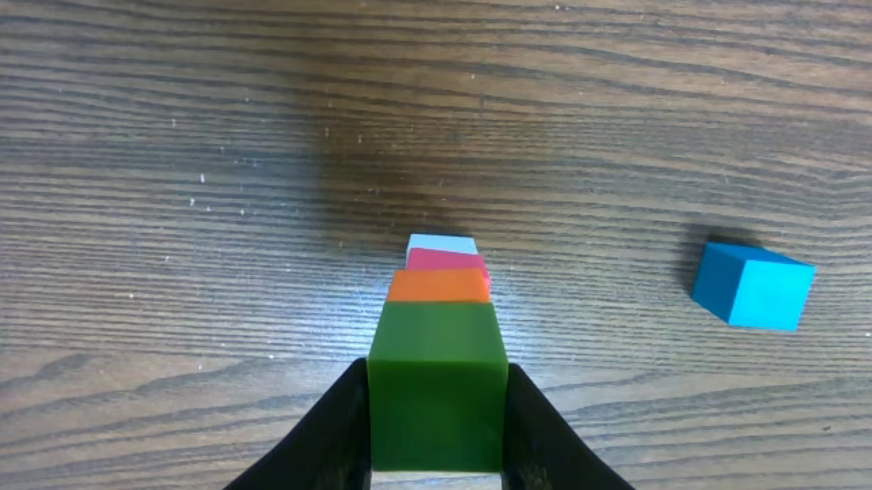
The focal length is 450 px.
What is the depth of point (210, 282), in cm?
18.9
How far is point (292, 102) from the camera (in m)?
0.171
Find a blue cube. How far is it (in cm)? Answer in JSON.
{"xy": [752, 285], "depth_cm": 16.1}
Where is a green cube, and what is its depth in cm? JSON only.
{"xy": [438, 357], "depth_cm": 8.3}
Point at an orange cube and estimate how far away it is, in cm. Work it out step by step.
Pixel: (438, 285)
Edge pixels: (393, 284), (488, 284)
Size in the image = 488 - 393 = 95 px
Actual size ≈ 2.6 cm
Distance from the camera = focal length * actual size / size in the image = 450 * 2.6 / 95 = 12.3 cm
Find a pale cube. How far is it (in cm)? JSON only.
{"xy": [444, 244], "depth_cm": 16.8}
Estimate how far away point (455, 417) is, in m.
0.083
